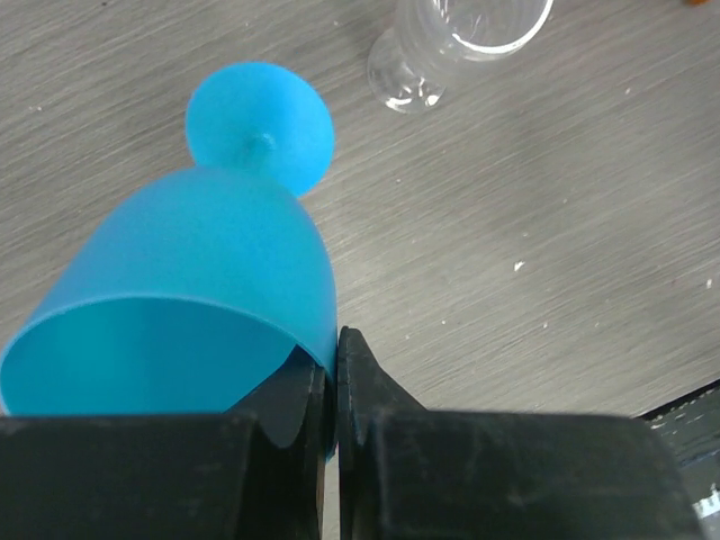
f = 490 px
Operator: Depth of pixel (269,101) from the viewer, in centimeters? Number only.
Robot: 22.9
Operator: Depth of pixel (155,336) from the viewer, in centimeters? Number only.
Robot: 15.2
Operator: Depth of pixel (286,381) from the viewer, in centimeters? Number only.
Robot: 9.4
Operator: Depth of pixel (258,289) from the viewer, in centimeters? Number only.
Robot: 10.6
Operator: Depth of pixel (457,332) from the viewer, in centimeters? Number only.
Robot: 44.0
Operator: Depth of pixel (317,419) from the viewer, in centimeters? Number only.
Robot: 8.4
